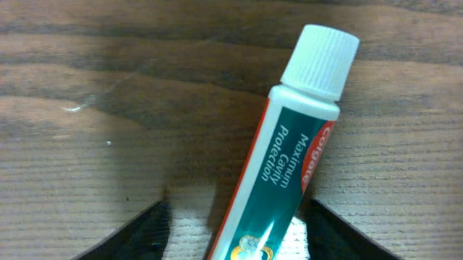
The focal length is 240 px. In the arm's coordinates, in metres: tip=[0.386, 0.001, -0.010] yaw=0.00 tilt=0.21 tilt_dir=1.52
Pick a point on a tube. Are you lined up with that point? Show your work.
Tube: pixel (290, 151)
Going straight down, the gripper lands at: (230, 213)
Error right in the picture ≈ 0.017 m
Error up in the picture ≈ 0.033 m
Picture right, in the arm's axes = (cos(yaw), sin(yaw)) = (cos(0.00), sin(0.00)) = (1.000, 0.000)
Picture up, in the arm's axes = (-sin(yaw), cos(yaw)) = (0.000, 1.000)
Move = error right × picture right + error up × picture up = 0.017 × (1.000, 0.000) + 0.033 × (0.000, 1.000) = (0.017, 0.033) m
Target = tip + move = (0.386, 0.001) + (0.017, 0.033) = (0.403, 0.034) m
Length of the move = √(0.017² + 0.033²) = 0.037 m
Lined up (within 0.02 m)? 0.037 ≥ 0.02, so no
